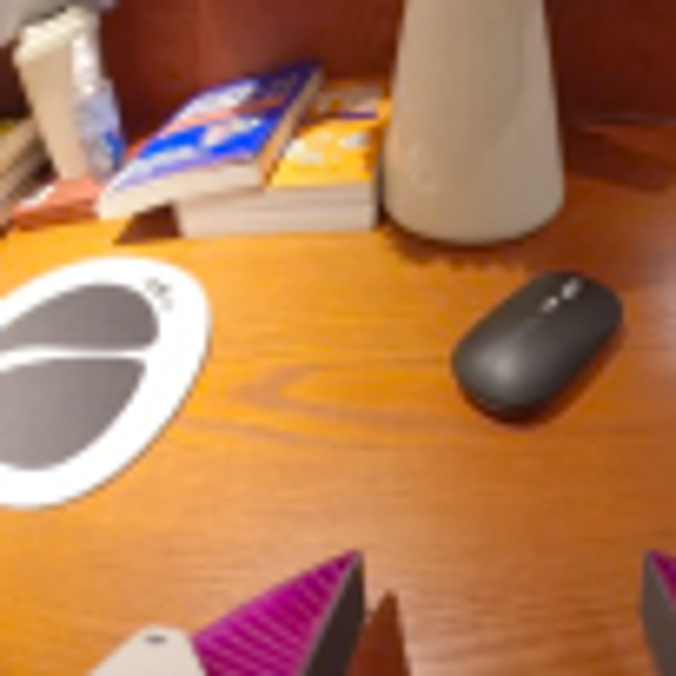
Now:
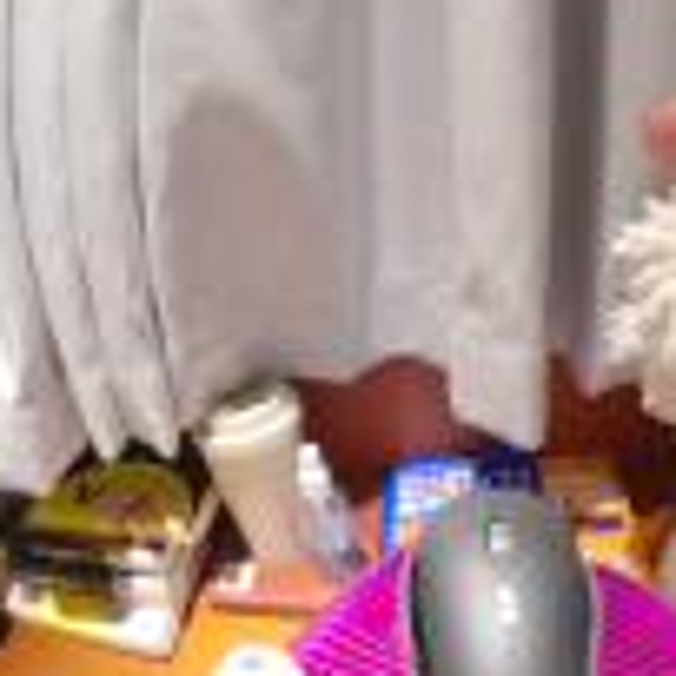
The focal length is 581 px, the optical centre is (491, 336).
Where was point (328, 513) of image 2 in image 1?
[94, 94]
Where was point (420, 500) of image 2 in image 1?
[197, 110]
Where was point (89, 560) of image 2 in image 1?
out of view
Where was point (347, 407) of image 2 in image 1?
[151, 39]
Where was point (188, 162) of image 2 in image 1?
out of view
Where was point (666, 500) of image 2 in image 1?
hidden
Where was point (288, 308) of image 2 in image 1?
out of view
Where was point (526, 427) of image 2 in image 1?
out of view
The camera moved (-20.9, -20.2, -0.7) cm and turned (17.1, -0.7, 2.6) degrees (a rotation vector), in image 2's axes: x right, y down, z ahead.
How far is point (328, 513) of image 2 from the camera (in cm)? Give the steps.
Same point in image 1: (94, 94)
Lens distortion: too large to triangulate
Depth ≈ 41.3 cm
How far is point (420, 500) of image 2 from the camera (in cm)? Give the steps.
Same point in image 1: (197, 110)
Lens distortion: too large to triangulate
Depth ≈ 50.9 cm
